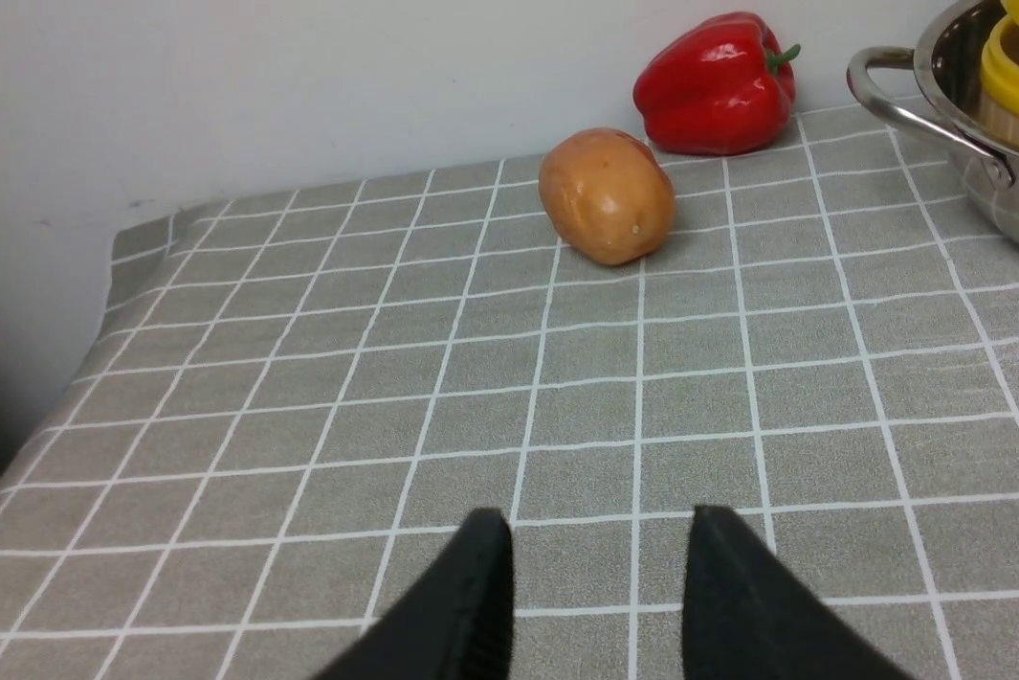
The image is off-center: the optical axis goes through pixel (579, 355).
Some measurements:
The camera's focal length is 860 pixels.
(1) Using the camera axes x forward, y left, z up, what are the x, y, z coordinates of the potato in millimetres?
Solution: (405, -13, 75)
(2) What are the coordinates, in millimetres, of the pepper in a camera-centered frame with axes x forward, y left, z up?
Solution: (472, -74, 148)
